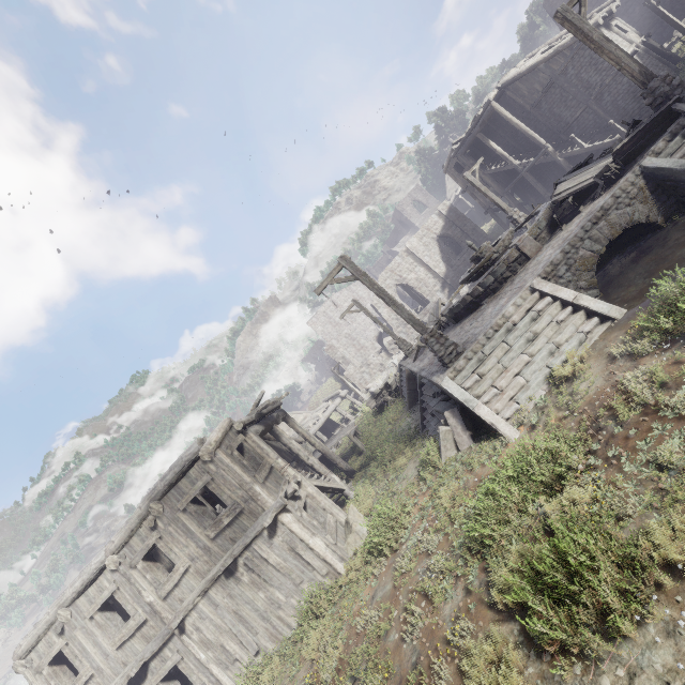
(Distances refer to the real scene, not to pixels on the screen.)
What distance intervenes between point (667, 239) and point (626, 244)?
1.91 meters

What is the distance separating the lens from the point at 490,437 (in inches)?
328

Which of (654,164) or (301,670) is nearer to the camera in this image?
(301,670)

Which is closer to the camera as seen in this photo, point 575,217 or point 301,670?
point 301,670

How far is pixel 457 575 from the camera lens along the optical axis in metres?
6.01

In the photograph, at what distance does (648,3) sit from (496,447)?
3280cm

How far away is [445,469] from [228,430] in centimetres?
707

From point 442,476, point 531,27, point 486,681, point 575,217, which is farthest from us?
point 531,27

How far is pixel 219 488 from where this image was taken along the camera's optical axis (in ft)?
32.5

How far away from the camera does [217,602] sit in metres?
9.85

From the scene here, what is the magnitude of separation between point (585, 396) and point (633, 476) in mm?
2443

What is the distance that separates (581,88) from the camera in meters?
23.2

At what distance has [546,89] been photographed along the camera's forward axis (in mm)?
24406

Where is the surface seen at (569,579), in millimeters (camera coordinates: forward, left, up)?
(3953, -2625, -2736)

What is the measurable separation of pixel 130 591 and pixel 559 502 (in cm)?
1190

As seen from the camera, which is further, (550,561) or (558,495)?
(558,495)

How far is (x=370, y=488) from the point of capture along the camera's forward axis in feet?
41.4

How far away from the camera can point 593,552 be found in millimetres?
4055

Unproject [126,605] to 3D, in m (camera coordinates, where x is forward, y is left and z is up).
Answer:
(10.15, 6.39, -7.79)

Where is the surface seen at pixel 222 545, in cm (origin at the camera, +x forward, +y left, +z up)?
(994, 349, -588)

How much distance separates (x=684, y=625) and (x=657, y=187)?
1058 centimetres

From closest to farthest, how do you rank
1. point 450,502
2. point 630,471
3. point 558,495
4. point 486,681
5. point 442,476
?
point 486,681 → point 630,471 → point 558,495 → point 450,502 → point 442,476

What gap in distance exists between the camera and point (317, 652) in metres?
7.54
